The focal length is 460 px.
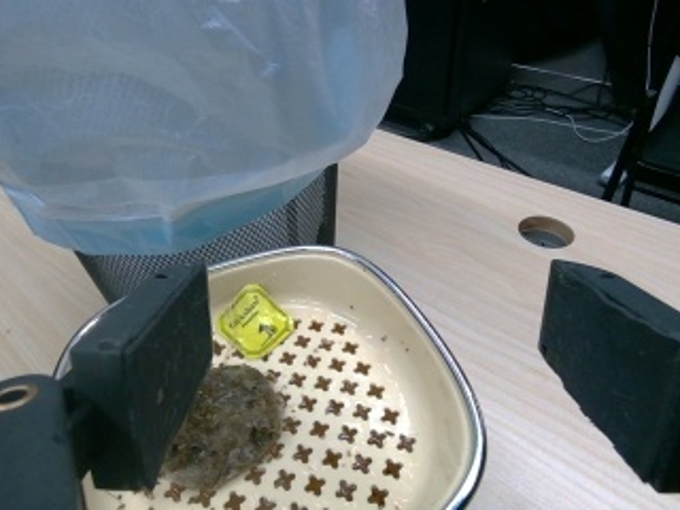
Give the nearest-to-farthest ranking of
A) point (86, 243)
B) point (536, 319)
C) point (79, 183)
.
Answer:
point (79, 183) → point (86, 243) → point (536, 319)

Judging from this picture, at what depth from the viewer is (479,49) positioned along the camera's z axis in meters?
1.761

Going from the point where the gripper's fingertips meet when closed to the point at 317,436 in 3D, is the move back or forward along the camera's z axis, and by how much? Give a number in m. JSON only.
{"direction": "forward", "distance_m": 0.065}

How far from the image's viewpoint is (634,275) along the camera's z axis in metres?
0.389

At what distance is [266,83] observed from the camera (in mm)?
179

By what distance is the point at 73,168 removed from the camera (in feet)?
0.641

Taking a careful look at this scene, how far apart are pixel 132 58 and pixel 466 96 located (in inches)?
74.06

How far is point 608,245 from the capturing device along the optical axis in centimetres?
41.8

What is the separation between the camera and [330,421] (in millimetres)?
181

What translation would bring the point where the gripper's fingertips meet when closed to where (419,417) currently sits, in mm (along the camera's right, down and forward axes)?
(23, 55, 67)

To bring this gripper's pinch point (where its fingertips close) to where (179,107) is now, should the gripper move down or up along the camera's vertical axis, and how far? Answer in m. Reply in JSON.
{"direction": "up", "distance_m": 0.067}

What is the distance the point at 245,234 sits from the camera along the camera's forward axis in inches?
10.19

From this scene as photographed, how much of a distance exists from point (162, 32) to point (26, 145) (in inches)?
3.17

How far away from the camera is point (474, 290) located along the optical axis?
0.380 meters

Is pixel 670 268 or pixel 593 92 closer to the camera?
pixel 670 268

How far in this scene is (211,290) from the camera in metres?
0.218

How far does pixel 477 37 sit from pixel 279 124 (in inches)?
69.26

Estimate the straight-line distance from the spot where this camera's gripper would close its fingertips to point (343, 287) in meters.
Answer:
0.109

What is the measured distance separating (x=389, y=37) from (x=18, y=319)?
35.5 centimetres

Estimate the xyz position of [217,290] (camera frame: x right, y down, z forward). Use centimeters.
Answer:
(-5.8, 1.7, 21.9)

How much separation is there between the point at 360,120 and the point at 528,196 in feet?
1.059

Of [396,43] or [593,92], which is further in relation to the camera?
[593,92]

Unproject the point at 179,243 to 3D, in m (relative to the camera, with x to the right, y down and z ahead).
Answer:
(-0.080, -0.006, 0.230)

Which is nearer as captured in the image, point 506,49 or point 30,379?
point 30,379

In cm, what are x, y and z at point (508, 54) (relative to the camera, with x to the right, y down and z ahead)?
(74.3, -88.3, 202.9)

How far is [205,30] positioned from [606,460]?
0.307 m

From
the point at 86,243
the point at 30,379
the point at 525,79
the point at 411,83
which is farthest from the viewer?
the point at 525,79
